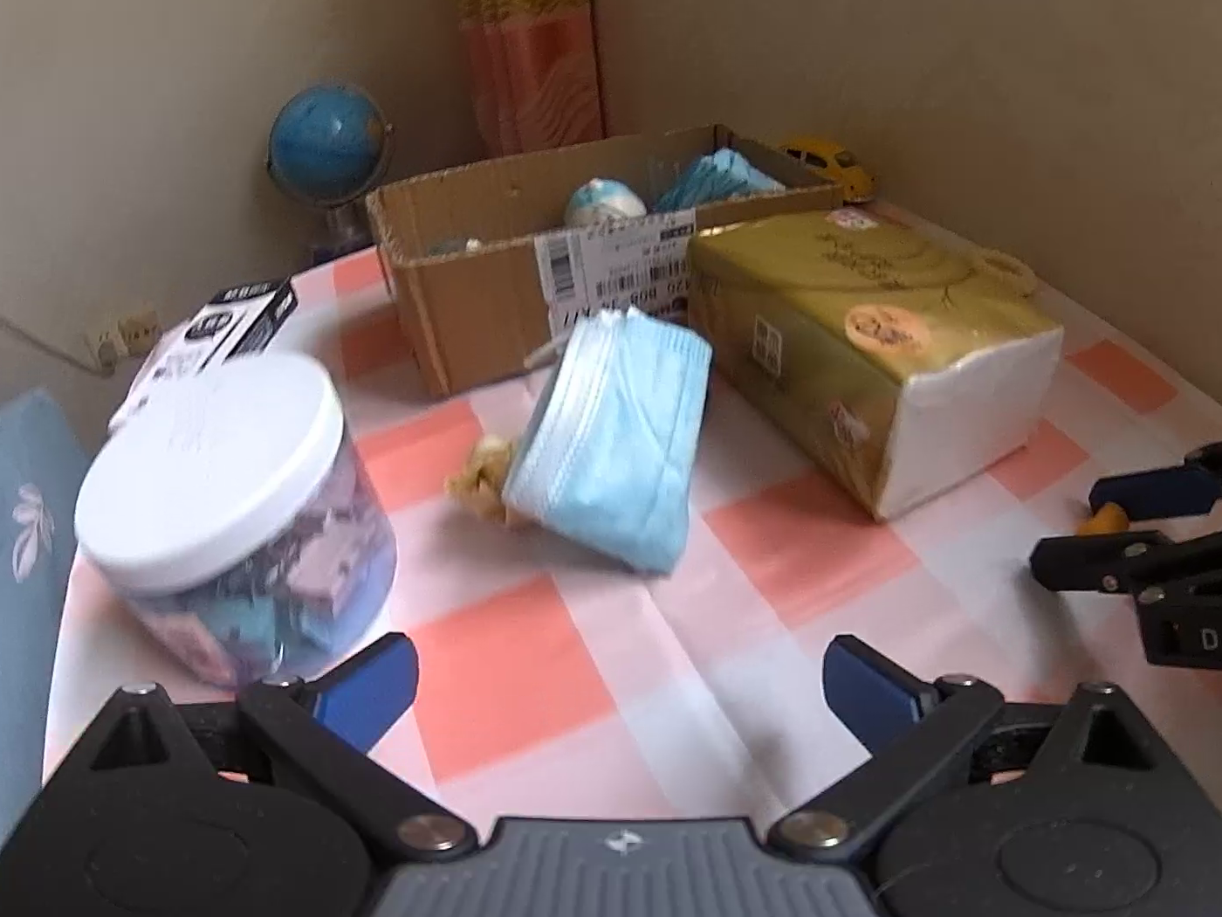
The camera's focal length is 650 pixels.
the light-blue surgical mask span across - 52 mm
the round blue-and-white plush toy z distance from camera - 337 mm
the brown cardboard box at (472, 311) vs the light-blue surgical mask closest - The light-blue surgical mask
